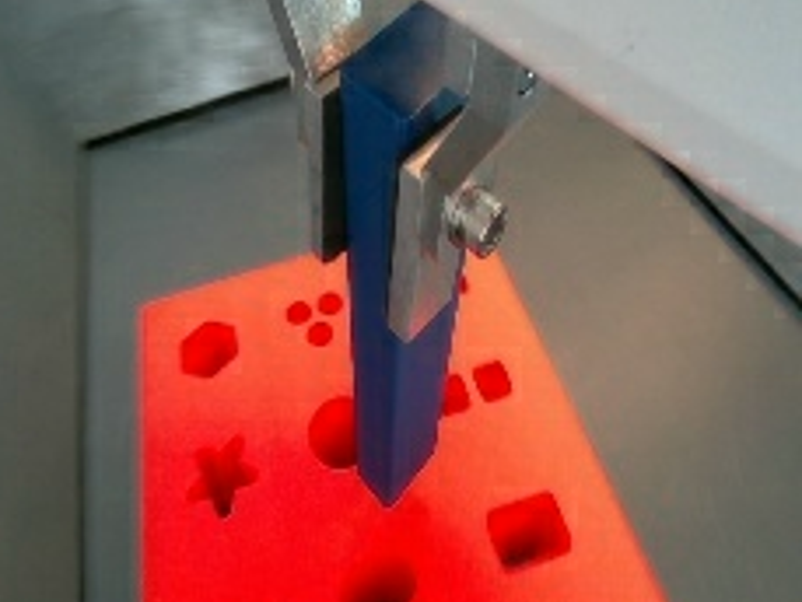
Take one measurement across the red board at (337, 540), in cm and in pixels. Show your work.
Physical size ~ 23.5 cm
Edge pixels: (145, 540), (632, 540)
Size in the image = 632 - 145 = 487 px
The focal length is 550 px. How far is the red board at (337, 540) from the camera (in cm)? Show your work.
Depth = focal length * physical size / size in the image = 550 * 23.5 / 487 = 26.5 cm
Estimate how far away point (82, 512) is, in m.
0.34
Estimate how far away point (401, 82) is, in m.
0.12
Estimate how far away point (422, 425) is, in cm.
21.1
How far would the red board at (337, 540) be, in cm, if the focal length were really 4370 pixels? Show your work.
Depth = focal length * physical size / size in the image = 4370 * 23.5 / 487 = 210.9 cm
